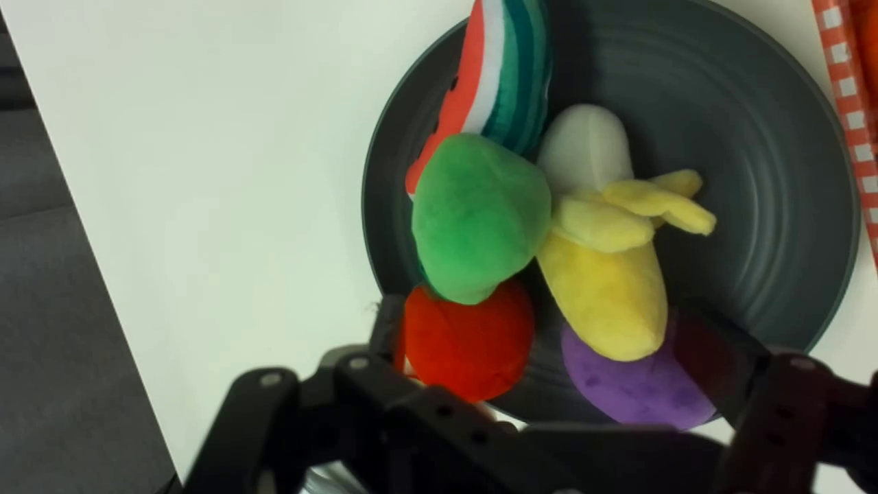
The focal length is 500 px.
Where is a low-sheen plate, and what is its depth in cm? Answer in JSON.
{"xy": [761, 116], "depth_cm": 23.5}
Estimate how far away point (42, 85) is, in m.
0.446
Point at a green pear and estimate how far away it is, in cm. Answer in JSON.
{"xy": [480, 216], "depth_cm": 20.3}
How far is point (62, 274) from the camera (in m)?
1.028
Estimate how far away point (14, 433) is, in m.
0.984
